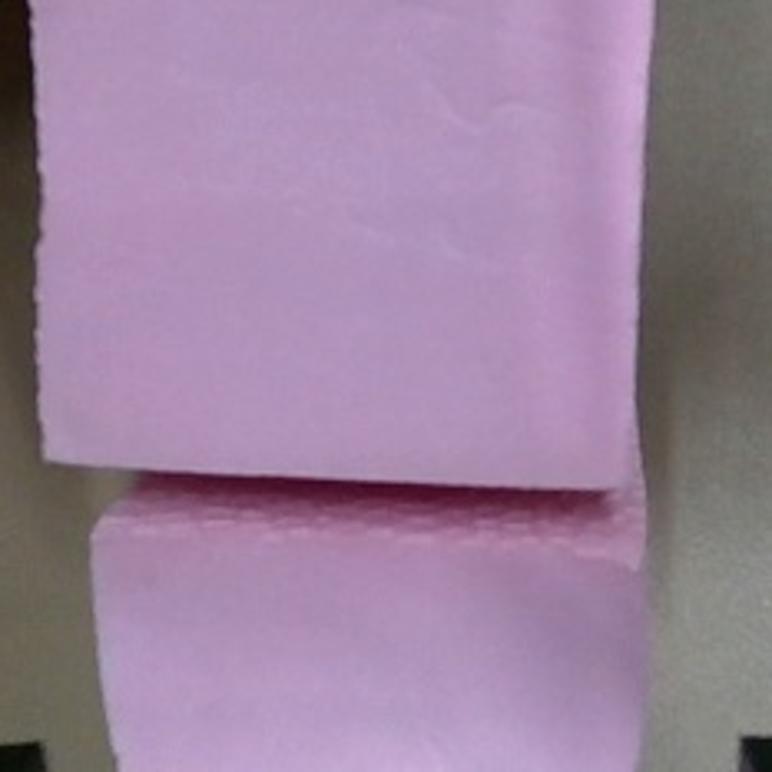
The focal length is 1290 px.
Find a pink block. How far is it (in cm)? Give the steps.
Pixel: (346, 110)
Opposite edges: (44, 185), (641, 185)
Span in the image = 641 - 44 = 597 px
Real span: about 5.9 cm
Distance from the camera = focal length * real span / span in the image = 1290 * 5.9 / 597 = 12.7 cm
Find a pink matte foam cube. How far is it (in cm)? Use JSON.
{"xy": [376, 690], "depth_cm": 13.8}
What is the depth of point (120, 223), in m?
0.129
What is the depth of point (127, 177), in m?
0.128
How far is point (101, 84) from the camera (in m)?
0.126
